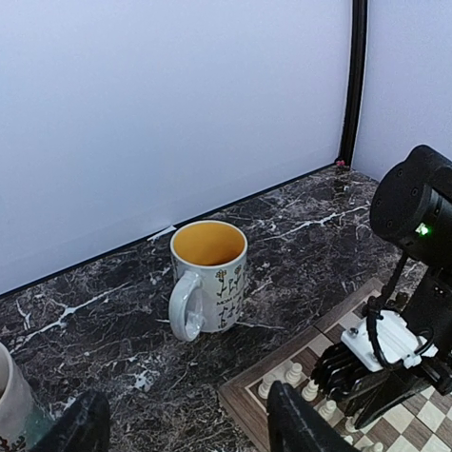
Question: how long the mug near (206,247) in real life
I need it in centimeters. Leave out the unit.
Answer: 14

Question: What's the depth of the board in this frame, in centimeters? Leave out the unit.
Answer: 23

